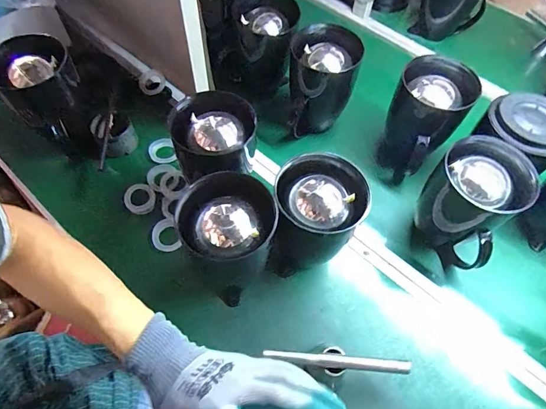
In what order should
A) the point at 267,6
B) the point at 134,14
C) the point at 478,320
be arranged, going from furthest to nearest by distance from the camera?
the point at 134,14
the point at 267,6
the point at 478,320

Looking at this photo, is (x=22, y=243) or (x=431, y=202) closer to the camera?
(x=22, y=243)

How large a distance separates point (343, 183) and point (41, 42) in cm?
55.7

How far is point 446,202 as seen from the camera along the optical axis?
0.57 metres

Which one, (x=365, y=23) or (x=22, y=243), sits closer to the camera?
(x=22, y=243)

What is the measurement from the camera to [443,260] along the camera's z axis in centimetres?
63.7

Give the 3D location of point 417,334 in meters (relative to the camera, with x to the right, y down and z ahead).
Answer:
(0.263, 0.236, 0.660)

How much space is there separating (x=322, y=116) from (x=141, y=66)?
45.1cm

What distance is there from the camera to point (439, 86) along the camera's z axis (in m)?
0.64

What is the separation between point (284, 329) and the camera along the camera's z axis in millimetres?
585

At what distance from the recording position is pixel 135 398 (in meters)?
0.46

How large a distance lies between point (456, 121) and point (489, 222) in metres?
0.19

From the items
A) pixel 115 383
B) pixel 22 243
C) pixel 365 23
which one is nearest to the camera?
pixel 22 243

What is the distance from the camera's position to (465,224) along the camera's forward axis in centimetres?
56.8

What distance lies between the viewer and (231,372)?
31.8 cm

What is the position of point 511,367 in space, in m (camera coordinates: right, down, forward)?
(0.391, 0.266, 0.595)

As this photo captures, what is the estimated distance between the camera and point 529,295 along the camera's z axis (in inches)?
24.80

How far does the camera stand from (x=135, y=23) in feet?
2.90

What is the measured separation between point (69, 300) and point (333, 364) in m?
0.34

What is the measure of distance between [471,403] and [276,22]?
0.74 meters

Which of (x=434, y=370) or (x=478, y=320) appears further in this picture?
(x=478, y=320)

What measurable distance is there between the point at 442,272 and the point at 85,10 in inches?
38.91

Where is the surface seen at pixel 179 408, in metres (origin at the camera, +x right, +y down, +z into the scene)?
(-0.078, 0.170, 0.302)
